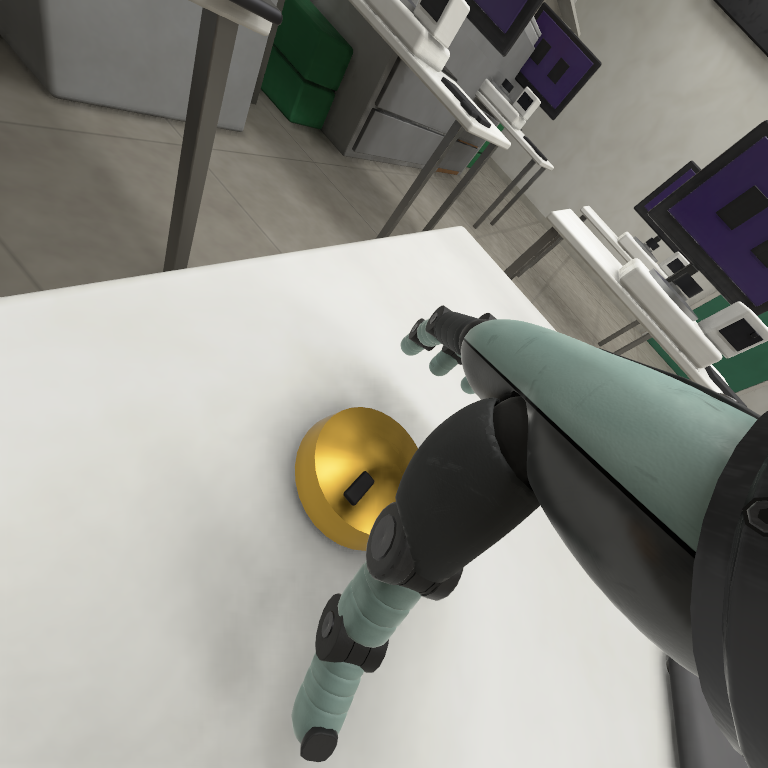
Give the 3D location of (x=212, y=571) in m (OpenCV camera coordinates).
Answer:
(-0.069, 0.075, 0.134)

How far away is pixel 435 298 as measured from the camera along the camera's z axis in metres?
0.368

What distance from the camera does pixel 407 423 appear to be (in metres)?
0.241

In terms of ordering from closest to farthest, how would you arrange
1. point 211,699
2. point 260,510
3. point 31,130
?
point 211,699
point 260,510
point 31,130

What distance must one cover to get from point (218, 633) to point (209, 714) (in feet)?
0.073

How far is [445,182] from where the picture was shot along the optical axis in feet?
11.671

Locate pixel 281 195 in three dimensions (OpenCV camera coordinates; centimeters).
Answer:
(-51.1, -94.0, 165.4)

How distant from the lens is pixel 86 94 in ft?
3.953

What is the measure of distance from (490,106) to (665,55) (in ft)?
12.126

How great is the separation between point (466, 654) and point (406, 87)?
114.33 inches

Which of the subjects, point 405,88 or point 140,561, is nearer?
point 140,561

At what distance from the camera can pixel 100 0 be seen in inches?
41.39

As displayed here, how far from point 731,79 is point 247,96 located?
606.5cm

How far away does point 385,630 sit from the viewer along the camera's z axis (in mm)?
93

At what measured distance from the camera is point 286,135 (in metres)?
2.023

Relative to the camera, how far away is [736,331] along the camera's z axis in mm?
1280

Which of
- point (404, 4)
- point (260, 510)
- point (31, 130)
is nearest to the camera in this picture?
point (260, 510)

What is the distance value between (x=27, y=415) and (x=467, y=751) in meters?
0.235

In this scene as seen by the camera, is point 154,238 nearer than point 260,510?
No

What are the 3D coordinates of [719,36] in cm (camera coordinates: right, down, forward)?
(408.2, -422.8, 403.5)

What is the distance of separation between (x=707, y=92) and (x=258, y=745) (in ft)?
23.127

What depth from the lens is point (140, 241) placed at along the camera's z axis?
106.2 centimetres

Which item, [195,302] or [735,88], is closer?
[195,302]
